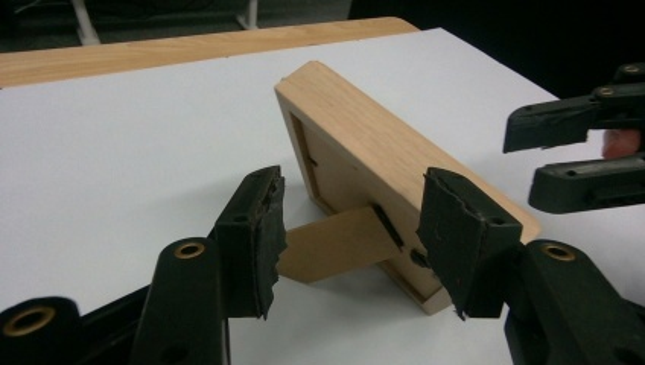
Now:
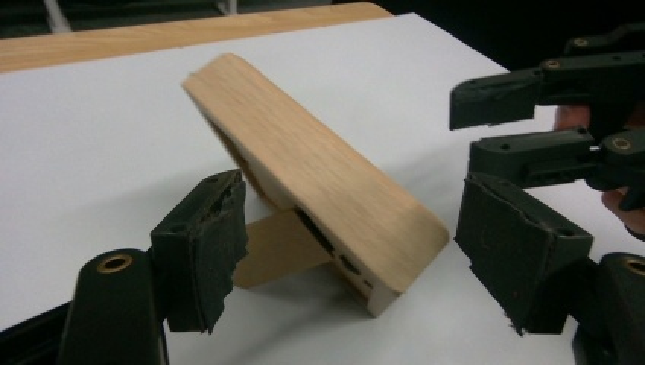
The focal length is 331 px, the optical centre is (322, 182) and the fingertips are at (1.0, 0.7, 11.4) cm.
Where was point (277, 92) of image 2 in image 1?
[364, 96]
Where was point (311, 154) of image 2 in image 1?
[404, 152]
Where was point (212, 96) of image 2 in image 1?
[304, 98]
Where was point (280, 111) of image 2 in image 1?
[371, 114]
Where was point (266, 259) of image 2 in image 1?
[333, 253]
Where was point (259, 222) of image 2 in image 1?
[334, 217]
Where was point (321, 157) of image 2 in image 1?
[414, 154]
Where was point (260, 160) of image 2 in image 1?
[357, 156]
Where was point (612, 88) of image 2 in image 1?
out of view
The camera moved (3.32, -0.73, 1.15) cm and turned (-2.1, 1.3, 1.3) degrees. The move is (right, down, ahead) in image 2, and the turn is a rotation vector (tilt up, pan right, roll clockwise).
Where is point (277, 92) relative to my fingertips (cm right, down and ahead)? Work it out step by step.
Same point in image 1: (364, 96)
Lens distortion: small
Corrected for the turn = (364, 96) rotated by (2.1, -1.3, -1.3) degrees = (355, 82)
Parallax in x = 355 - 277 = 78 px
Pixels from centre = 355 - 322 = 33 px
Depth = (focal length * move right - pixels from centre * move ahead) / parallax = (331 * 3.32 - 33 * 1.15) / 78 = (1098.92 - 37.95) / 78 = 1060.97 / 78 = 13.6 cm
Right of the camera = (x - centre x) * depth / focal length = (277 - 322) * 13.6 / 331 = -1.8 cm
Down from the camera = (y - centre y) * depth / focal length = (92 - 182) * 13.6 / 331 = -3.7 cm
From the fingertips = (right, down, depth) - fingertips = (-1.8, -3.7, 13.6) - (1.0, 0.7, 11.4) = (-2.8, -4.4, 2.2) cm
Is that point where the fingertips would close? no
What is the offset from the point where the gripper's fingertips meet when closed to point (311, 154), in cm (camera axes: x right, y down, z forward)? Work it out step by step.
Same point in image 1: (404, 152)
Lens distortion: small
Corrected for the turn = (404, 152) rotated by (2.1, -1.3, -1.3) degrees = (396, 138)
Parallax in x = 396 - 311 = 85 px
Pixels from centre = 396 - 322 = 74 px
Depth = (focal length * move right - pixels from centre * move ahead) / parallax = (331 * 3.32 - 74 * 1.15) / 85 = (1098.92 - 85.1) / 85 = 1013.82 / 85 = 11.9 cm
Right of the camera = (x - centre x) * depth / focal length = (311 - 322) * 11.9 / 331 = -0.4 cm
Down from the camera = (y - centre y) * depth / focal length = (154 - 182) * 11.9 / 331 = -1.0 cm
From the fingertips = (right, down, depth) - fingertips = (-0.4, -1.0, 11.9) - (1.0, 0.7, 11.4) = (-1.4, -1.7, 0.5) cm
Is that point where the fingertips would close? maybe
